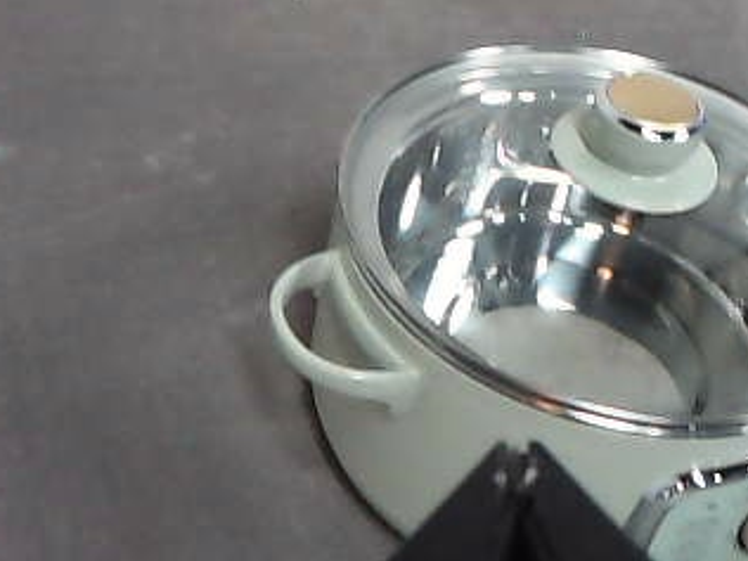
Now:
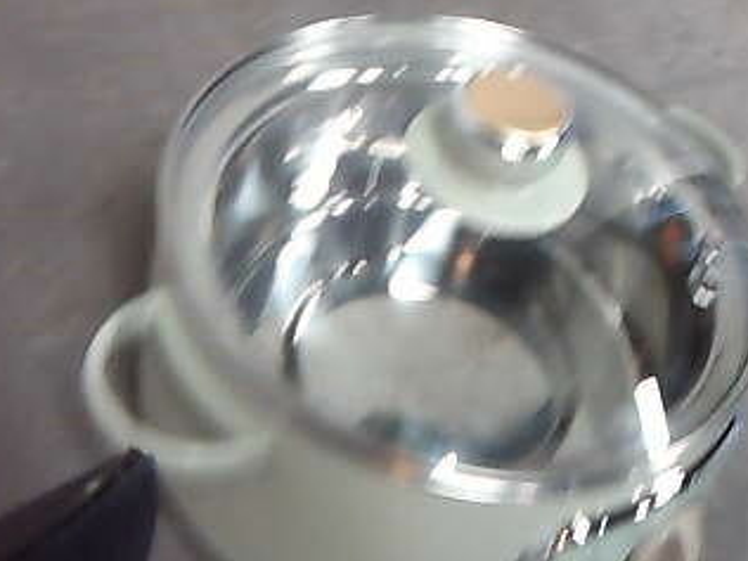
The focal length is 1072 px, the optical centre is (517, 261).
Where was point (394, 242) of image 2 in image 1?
[542, 252]
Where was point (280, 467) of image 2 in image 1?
[432, 393]
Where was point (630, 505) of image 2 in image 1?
[745, 462]
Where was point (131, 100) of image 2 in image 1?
[319, 133]
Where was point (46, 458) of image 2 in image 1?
[225, 416]
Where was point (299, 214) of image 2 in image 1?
[460, 219]
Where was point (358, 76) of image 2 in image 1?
[514, 98]
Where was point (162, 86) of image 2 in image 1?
[346, 122]
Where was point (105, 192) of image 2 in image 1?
[291, 205]
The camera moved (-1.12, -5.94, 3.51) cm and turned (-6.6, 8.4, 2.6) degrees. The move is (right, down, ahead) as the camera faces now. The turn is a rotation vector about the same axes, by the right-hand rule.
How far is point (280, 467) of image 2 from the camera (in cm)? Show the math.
Match in image 1: (432, 393)
Lens distortion: small
With the camera's turn undone = (432, 393) rotated by (6.6, -8.4, -2.6) degrees = (275, 278)
Shift in y = 278 − 467 = -189 px
Pixels from centre = 278 − 261 = 17 px
Depth = (focal length × move down − pixels from centre × move ahead) ÷ shift = (1072 × (-5.94) − 17 × 3.51) ÷ (-189) = (-6367.68 − 59.67) ÷ (-189) = -6427.35 ÷ (-189) = 34.0 cm
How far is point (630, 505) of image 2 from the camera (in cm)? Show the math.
Match in image 1: (745, 462)
Lens distortion: small
With the camera's turn undone = (745, 462) rotated by (6.6, -8.4, -2.6) degrees = (588, 327)
Shift in y = 327 − 505 = -178 px
Pixels from centre = 327 − 261 = 66 px
Depth = (focal length × move down − pixels from centre × move ahead) ÷ shift = (1072 × (-5.94) − 66 × 3.51) ÷ (-178) = (-6367.68 − 231.66) ÷ (-178) = -6599.34 ÷ (-178) = 37.1 cm
